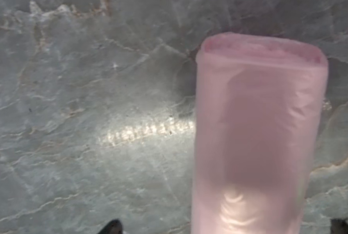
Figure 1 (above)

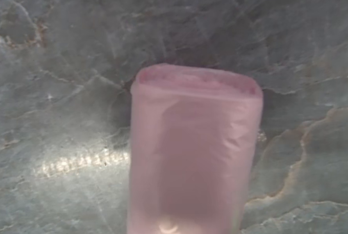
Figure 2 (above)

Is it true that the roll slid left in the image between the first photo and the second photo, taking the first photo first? yes
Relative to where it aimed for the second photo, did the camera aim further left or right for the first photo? left
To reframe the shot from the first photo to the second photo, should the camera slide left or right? right
